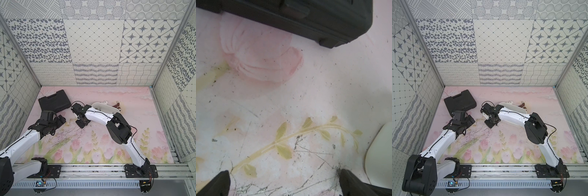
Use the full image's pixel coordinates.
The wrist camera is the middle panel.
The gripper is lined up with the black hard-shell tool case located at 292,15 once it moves 0.01 m to the right and 0.11 m up.
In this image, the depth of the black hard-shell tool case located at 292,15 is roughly 0.13 m.
